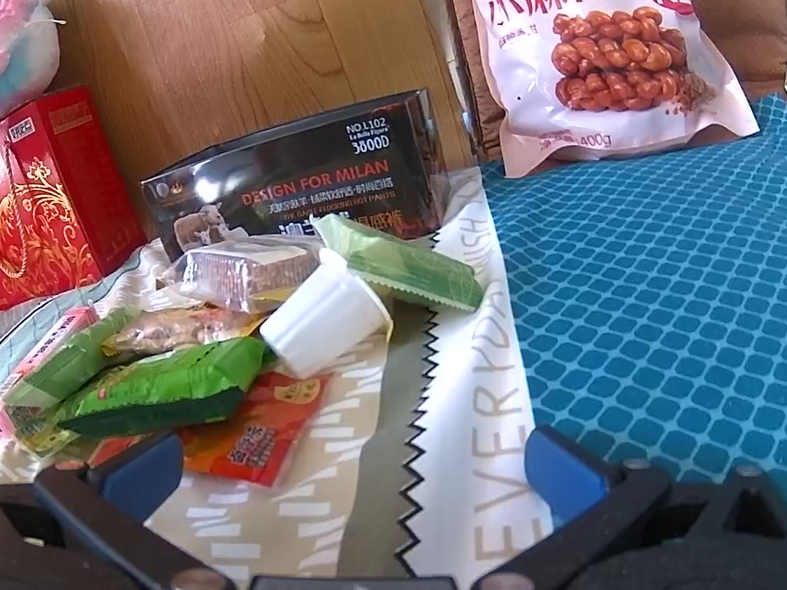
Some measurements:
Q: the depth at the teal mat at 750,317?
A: ~15.3 centimeters
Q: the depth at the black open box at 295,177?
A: ~31.5 centimeters
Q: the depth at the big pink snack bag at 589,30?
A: ~29.7 centimeters
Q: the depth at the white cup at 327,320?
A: ~20.7 centimeters
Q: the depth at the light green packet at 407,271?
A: ~20.5 centimeters
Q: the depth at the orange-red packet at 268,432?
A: ~17.9 centimeters
